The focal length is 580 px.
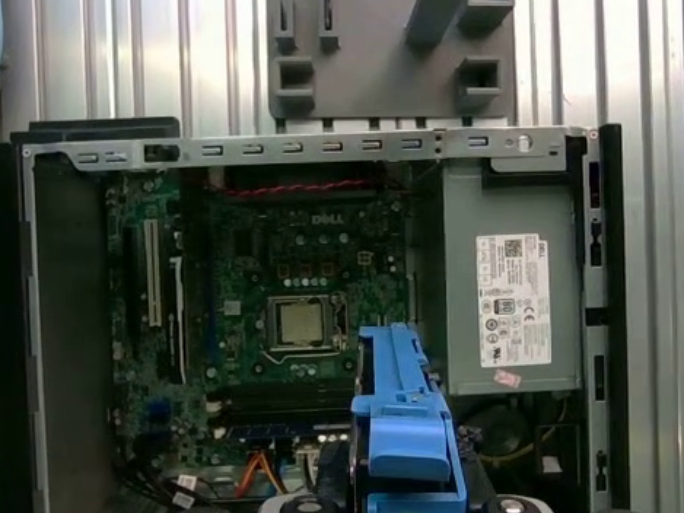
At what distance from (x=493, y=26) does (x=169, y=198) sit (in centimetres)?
30.6

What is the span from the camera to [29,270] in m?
0.325

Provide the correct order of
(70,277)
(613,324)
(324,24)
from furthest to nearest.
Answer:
1. (324,24)
2. (70,277)
3. (613,324)

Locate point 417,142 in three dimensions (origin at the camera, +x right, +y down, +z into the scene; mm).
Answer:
(42, -64, 319)

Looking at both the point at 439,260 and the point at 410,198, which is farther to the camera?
the point at 410,198

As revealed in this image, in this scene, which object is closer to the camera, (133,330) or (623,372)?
(623,372)

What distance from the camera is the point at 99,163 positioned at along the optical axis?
318 mm

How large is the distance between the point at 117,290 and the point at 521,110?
371mm

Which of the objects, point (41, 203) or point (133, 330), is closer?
point (41, 203)

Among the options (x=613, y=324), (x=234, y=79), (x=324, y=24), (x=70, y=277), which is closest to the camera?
(x=613, y=324)

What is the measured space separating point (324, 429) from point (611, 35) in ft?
1.356

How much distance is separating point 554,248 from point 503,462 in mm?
228

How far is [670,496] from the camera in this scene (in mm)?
504

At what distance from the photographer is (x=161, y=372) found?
0.478 m

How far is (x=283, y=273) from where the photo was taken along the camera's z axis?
472mm

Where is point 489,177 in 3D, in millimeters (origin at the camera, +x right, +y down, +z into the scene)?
(85, -46, 330)

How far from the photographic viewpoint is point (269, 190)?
0.328 meters

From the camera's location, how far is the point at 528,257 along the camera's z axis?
336 mm

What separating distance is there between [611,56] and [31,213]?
462mm

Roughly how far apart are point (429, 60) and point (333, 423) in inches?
12.21

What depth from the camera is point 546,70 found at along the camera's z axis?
19.12 inches

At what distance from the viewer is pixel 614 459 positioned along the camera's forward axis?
0.328 m

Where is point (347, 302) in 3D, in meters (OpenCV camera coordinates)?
(0.005, 0.037, 0.476)
